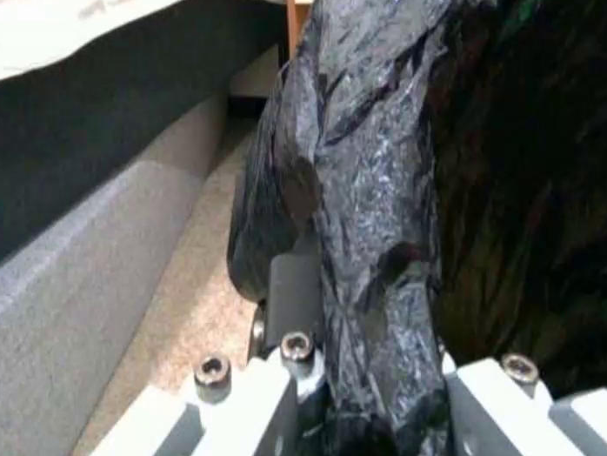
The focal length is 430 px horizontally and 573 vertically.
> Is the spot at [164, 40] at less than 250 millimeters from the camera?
nope
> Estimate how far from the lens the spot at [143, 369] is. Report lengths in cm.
52.0 centimeters
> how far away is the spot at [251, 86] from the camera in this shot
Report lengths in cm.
114.3 centimeters
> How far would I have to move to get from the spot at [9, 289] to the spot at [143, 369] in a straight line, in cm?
19.6 centimeters
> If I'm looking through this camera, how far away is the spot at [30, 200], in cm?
38.3 centimeters
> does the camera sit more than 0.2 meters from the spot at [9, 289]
yep
